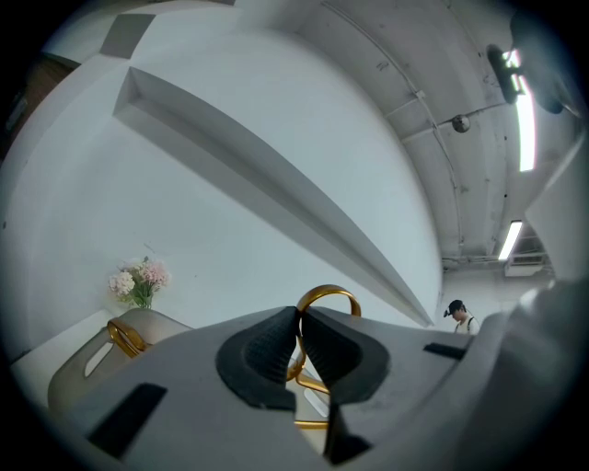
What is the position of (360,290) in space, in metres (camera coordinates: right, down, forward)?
(0.398, 0.339, 0.778)

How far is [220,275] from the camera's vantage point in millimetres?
412

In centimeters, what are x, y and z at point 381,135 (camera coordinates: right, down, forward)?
(71.4, -83.4, 89.9)

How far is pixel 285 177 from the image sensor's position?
0.47 metres

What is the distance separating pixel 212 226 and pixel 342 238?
588mm

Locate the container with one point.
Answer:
(69,382)

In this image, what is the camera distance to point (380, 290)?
0.91 m

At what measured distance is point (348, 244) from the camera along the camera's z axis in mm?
722

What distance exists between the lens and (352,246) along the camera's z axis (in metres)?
0.72

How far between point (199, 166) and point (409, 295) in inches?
69.88

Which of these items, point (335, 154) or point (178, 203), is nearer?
point (178, 203)

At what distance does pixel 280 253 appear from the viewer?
0.53m

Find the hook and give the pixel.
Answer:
[327,292]

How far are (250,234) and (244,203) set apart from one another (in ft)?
0.37

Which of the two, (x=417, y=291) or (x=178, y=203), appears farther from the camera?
(x=417, y=291)

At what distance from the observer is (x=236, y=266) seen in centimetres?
44.2

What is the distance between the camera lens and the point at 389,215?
740mm

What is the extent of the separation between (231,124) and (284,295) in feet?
2.06

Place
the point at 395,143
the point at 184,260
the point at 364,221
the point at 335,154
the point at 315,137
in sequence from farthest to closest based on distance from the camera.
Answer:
the point at 395,143
the point at 364,221
the point at 335,154
the point at 315,137
the point at 184,260
